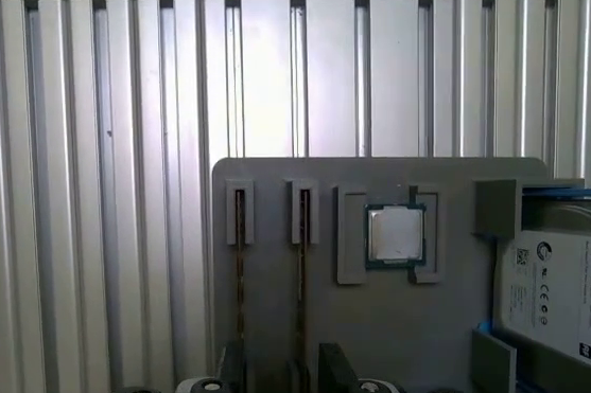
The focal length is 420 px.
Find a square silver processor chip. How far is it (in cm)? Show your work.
Location: (396, 226)
Edge pixels: (395, 206), (395, 263)
Span in the image = 263 - 206 = 57 px
Physical span ≈ 3.3 cm
Depth = focal length × physical span / span in the image = 420 × 3.3 / 57 = 24.3 cm
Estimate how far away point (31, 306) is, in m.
0.258
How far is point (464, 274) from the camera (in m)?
0.257
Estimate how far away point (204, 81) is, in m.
0.253
